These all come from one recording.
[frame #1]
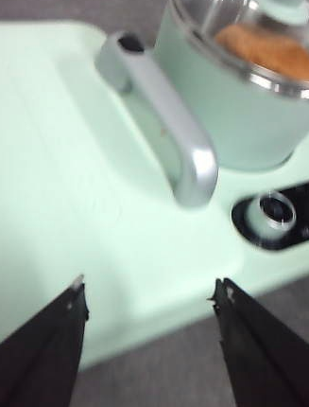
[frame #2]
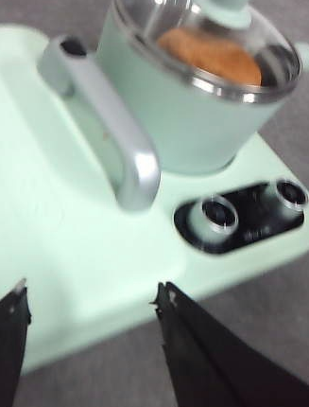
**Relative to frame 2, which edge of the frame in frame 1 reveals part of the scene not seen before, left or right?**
left

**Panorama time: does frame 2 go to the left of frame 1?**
no

